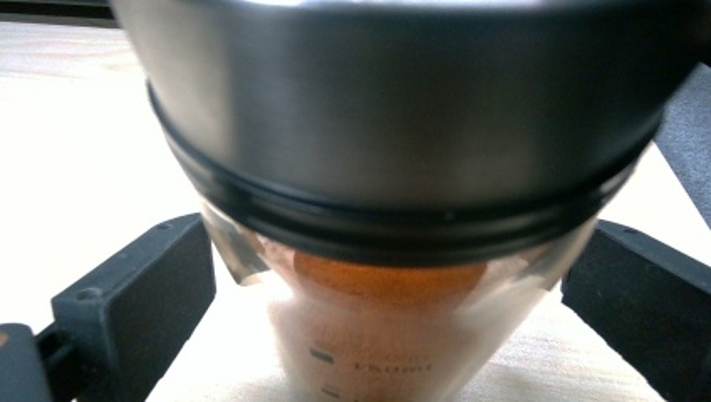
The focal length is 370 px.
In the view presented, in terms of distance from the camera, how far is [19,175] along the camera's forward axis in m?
0.199

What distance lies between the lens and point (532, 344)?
14.6cm

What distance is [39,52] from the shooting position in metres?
0.285

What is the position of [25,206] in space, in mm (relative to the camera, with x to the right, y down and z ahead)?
(-168, 3, 185)

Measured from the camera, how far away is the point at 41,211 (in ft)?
0.601

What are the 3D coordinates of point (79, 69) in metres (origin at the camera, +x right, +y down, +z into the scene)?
(-0.205, -0.098, 0.270)

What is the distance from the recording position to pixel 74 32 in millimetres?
307

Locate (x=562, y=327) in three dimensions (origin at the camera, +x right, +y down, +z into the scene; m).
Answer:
(0.087, 0.053, 0.151)

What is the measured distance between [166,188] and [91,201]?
0.122 ft

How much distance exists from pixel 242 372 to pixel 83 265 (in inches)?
3.62

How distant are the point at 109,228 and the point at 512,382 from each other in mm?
192

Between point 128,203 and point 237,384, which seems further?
point 128,203

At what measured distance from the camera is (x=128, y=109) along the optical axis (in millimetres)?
239

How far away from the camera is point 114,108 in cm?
24.0

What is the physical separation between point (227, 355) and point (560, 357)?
132mm

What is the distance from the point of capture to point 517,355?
0.143 m

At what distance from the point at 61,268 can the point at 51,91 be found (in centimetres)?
16.0

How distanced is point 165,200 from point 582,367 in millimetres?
206

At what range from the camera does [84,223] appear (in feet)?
0.587
